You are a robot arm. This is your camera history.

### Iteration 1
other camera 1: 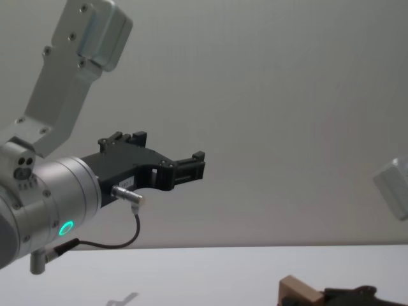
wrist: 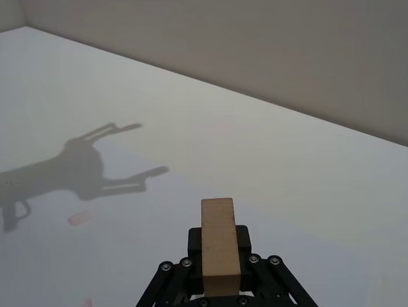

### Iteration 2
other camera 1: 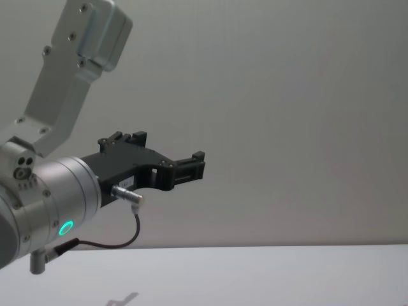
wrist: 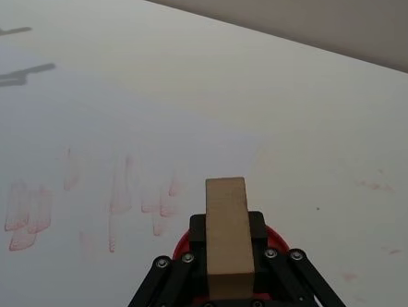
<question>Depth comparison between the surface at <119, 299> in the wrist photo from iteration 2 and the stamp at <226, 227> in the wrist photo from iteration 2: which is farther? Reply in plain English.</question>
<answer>Of the two, the surface at <119, 299> in the wrist photo from iteration 2 and the stamp at <226, 227> in the wrist photo from iteration 2, the farther is the surface at <119, 299> in the wrist photo from iteration 2.</answer>
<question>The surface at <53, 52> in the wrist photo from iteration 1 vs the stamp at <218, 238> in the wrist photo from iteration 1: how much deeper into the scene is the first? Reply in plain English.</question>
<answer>The depth offset of the surface at <53, 52> in the wrist photo from iteration 1 relative to the stamp at <218, 238> in the wrist photo from iteration 1 is 15.7 inches.</answer>
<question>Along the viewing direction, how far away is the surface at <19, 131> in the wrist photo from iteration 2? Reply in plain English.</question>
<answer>The surface at <19, 131> in the wrist photo from iteration 2 is at a depth of 10.6 inches.</answer>
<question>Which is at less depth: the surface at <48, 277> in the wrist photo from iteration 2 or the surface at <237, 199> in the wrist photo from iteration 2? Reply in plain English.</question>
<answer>Of the two, the surface at <48, 277> in the wrist photo from iteration 2 and the surface at <237, 199> in the wrist photo from iteration 2, the one nearest the camera is the surface at <237, 199> in the wrist photo from iteration 2.</answer>
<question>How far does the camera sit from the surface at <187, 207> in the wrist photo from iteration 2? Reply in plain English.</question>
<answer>From the look of it, the surface at <187, 207> in the wrist photo from iteration 2 is 9.0 inches from the camera.</answer>
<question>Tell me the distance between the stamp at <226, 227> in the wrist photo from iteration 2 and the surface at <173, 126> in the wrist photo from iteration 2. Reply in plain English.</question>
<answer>Between the stamp at <226, 227> in the wrist photo from iteration 2 and the surface at <173, 126> in the wrist photo from iteration 2, the distance is 5.8 inches.</answer>
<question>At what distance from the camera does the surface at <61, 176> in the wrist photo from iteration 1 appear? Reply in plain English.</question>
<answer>Seen from the camera, the surface at <61, 176> in the wrist photo from iteration 1 lies at a depth of 11.6 inches.</answer>
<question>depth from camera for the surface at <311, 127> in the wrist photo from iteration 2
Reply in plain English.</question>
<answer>The distance between the lens and the surface at <311, 127> in the wrist photo from iteration 2 is 11.4 inches.</answer>
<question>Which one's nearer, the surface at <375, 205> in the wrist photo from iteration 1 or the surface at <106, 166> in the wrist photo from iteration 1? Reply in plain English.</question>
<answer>Comparing the surface at <375, 205> in the wrist photo from iteration 1 with the surface at <106, 166> in the wrist photo from iteration 1, the nearer to the camera is the surface at <375, 205> in the wrist photo from iteration 1.</answer>
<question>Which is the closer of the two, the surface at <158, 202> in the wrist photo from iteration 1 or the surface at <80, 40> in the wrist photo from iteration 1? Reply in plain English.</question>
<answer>From the camera's viewpoint, the closer of the surface at <158, 202> in the wrist photo from iteration 1 and the surface at <80, 40> in the wrist photo from iteration 1 is the surface at <158, 202> in the wrist photo from iteration 1.</answer>
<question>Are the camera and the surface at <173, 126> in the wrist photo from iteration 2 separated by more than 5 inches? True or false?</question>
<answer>True</answer>
